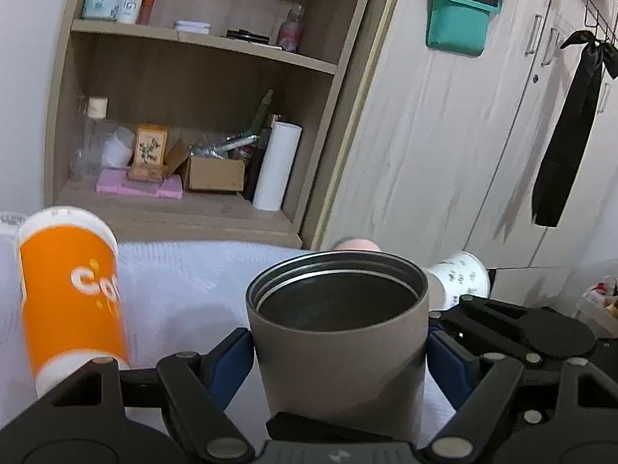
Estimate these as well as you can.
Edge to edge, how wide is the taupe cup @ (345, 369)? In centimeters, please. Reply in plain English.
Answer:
In reality, the taupe cup @ (345, 369) is 6.1 cm wide.
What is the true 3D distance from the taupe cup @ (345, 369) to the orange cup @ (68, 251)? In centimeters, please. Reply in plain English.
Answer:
The actual distance between the taupe cup @ (345, 369) and the orange cup @ (68, 251) is close to 19.1 cm.
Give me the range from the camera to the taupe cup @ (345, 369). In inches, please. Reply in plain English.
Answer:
In this image, the depth of the taupe cup @ (345, 369) is roughly 4.6 in.
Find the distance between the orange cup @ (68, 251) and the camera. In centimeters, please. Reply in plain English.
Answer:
The camera sees the orange cup @ (68, 251) at a depth of 19.6 cm.
